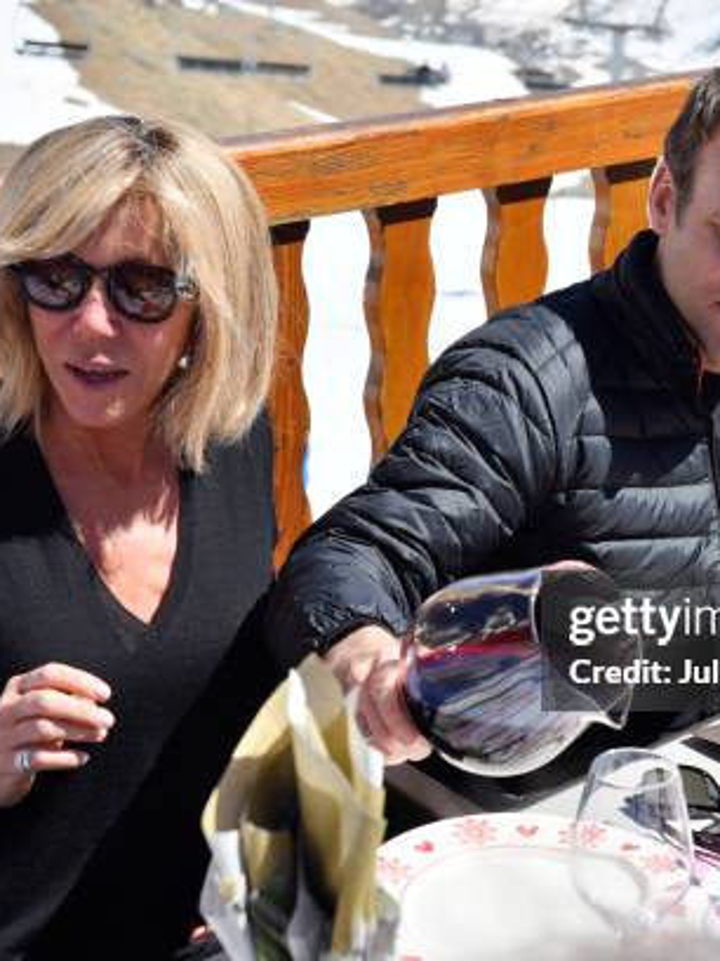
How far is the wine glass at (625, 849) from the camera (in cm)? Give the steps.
Endpoints: (633, 747), (633, 929)
Physical size ≈ 13.0 cm
Size in pixels = 929 - 747 = 182 px
Focal length ≈ 1620 px
Distance = focal length · physical size / size in pixels = 1620 · 13.0 / 182 = 115.7 cm
